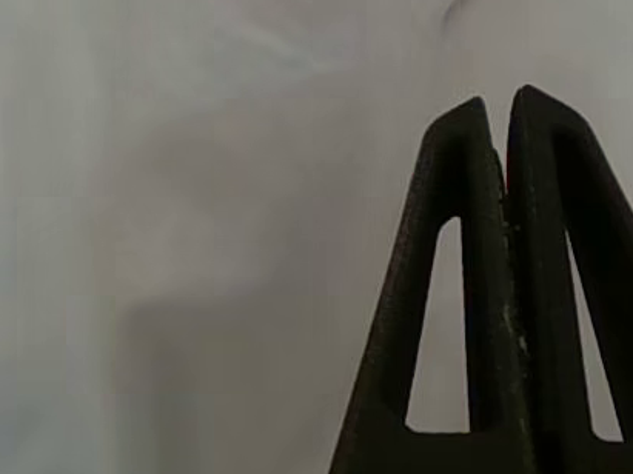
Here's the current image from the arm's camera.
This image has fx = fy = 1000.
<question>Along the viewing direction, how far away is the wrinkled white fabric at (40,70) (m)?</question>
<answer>around 0.174 m</answer>
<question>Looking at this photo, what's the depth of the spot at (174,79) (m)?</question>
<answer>around 0.177 m</answer>
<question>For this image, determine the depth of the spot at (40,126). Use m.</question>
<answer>around 0.175 m</answer>
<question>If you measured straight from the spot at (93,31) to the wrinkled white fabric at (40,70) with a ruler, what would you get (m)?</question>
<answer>around 0.011 m</answer>
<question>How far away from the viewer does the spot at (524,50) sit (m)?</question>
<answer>around 0.169 m</answer>
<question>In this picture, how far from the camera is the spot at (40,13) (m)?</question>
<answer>around 0.174 m</answer>
